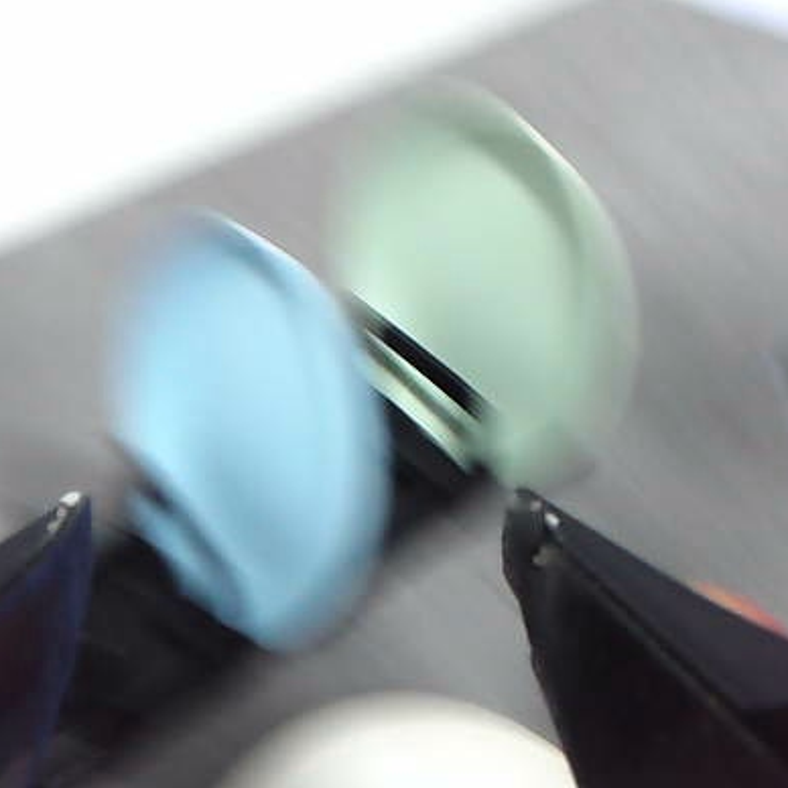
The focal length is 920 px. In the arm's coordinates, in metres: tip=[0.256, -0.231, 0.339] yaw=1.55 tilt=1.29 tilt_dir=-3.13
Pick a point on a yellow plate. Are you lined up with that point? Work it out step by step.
Yellow plate: at (399, 764)
Where the gripper would land if it went straight down: below the picture
Error right in the picture: about 0.009 m
Error up in the picture: about 0.135 m
Picture right, in the arm's axes = (cos(yaw), sin(yaw)) = (cos(1.55), sin(1.55)) = (0.021, 1.000)
Picture up, in the arm's axes = (-sin(yaw), cos(yaw)) = (-1.000, 0.021)
Move = error right * picture right + error up * picture up = 0.009 * (0.021, 1.000) + 0.135 * (-1.000, 0.021) = (-0.135, 0.012) m
Target = tip + move = (0.256, -0.231) + (-0.135, 0.012) = (0.121, -0.219) m
Distance to move = sqrt((-0.135)^2 + 0.012^2) = 0.136 m
Lined up (within 0.02 m)? 0.136 >= 0.02, so no
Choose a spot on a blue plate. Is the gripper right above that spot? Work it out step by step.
Blue plate: at (248, 427)
Where the gripper would land if it went straight down: below the picture
Error right in the picture: about -0.056 m
Error up in the picture: about 0.289 m
Picture right, in the arm's axes = (cos(yaw), sin(yaw)) = (cos(1.55), sin(1.55)) = (0.021, 1.000)
Picture up, in the arm's axes = (-sin(yaw), cos(yaw)) = (-1.000, 0.021)
Move = error right * picture right + error up * picture up = -0.056 * (0.021, 1.000) + 0.289 * (-1.000, 0.021) = (-0.290, -0.050) m
Target = tip + move = (0.256, -0.231) + (-0.290, -0.050) = (-0.034, -0.281) m
Distance to move = sqrt((-0.290)^2 + (-0.050)^2) = 0.294 m
Lined up (within 0.02 m)? 0.294 >= 0.02, so no
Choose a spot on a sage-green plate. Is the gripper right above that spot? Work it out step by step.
Sage-green plate: at (490, 283)
Where the gripper would land if it went straight down: below the picture
Error right in the picture: about 0.089 m
Error up in the picture: about 0.366 m
Picture right, in the arm's axes = (cos(yaw), sin(yaw)) = (cos(1.55), sin(1.55)) = (0.021, 1.000)
Picture up, in the arm's axes = (-sin(yaw), cos(yaw)) = (-1.000, 0.021)
Move = error right * picture right + error up * picture up = 0.089 * (0.021, 1.000) + 0.366 * (-1.000, 0.021) = (-0.364, 0.097) m
Target = tip + move = (0.256, -0.231) + (-0.364, 0.097) = (-0.108, -0.134) m
Distance to move = sqrt((-0.364)^2 + 0.097^2) = 0.377 m
Lined up (within 0.02 m)? 0.377 >= 0.02, so no
